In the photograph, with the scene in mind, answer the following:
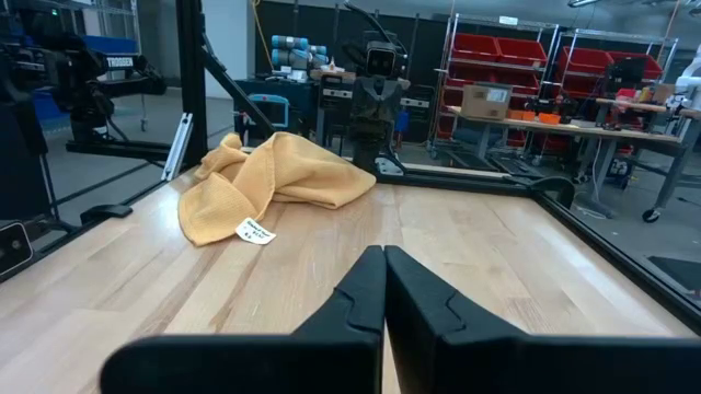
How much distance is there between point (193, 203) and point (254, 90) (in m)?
2.338

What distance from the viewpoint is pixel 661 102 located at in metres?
3.165

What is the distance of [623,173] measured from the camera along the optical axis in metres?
3.647

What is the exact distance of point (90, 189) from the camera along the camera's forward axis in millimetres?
2228

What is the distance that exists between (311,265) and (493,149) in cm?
372.9

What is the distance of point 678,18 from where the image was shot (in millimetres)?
3796

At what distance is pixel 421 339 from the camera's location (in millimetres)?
69

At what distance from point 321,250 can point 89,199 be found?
233.1 centimetres

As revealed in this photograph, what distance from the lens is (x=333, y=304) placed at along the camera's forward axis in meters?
0.069

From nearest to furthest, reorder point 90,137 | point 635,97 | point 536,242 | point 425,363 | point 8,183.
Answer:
point 425,363
point 536,242
point 90,137
point 8,183
point 635,97

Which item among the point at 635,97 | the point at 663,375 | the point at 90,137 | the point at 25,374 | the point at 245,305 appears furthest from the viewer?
the point at 635,97

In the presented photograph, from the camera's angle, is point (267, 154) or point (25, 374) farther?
point (267, 154)

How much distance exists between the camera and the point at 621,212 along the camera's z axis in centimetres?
315.7

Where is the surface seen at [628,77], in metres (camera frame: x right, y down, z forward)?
(2.780, -1.240, 3.554)

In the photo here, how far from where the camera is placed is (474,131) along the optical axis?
11.504ft

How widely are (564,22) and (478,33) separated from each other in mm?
1070

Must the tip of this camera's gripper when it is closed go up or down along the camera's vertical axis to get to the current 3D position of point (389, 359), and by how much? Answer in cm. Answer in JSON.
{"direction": "down", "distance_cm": 11.8}

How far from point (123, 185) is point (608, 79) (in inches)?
175.99

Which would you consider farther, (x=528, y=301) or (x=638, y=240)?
(x=638, y=240)

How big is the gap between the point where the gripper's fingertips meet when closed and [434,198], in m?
0.594

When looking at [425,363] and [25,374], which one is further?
[25,374]

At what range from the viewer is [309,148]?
2.067 ft

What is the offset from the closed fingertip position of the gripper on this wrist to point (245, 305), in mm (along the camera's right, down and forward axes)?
(-116, 86, 242)

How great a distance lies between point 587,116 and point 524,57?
0.880 meters

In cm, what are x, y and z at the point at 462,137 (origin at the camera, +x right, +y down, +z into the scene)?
(111.9, -63.6, 361.0)

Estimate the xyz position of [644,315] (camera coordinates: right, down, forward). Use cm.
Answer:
(32.7, 13.0, 39.5)

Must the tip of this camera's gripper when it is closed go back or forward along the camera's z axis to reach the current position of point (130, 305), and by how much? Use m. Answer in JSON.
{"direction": "forward", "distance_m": 0.224}
